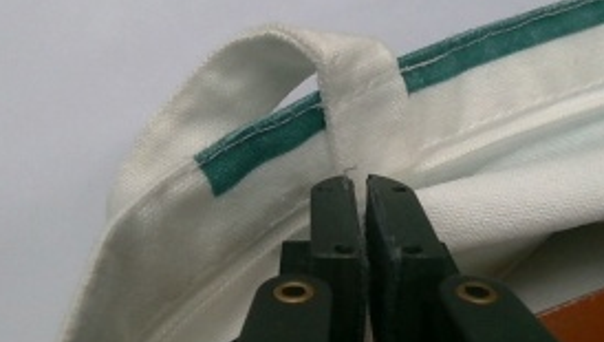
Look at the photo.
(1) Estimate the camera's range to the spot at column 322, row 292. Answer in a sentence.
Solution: It's roughly 7.2 centimeters from the lens.
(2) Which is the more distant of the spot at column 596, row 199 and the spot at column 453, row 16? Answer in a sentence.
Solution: The more distant is the spot at column 453, row 16.
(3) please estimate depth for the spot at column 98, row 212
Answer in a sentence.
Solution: It's roughly 16.4 centimeters from the lens.
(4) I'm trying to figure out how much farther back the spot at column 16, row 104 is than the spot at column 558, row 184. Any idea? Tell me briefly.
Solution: Just about 7.1 centimeters.
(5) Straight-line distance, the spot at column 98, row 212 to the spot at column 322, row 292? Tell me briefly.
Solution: ~11.8 centimeters
